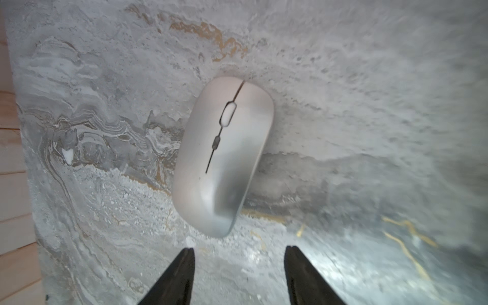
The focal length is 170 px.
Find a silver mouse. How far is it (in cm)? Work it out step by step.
Location: (229, 123)
Endpoints: (191, 225), (245, 81)
Size in pixels = √((245 - 191)² + (225 - 81)²) = 154 px
Physical size ≈ 10.2 cm
Distance = focal length × physical size / size in pixels = 170 × 10.2 / 154 = 11.3 cm
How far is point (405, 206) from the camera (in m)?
0.10
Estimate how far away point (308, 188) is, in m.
0.12
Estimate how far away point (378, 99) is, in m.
0.10
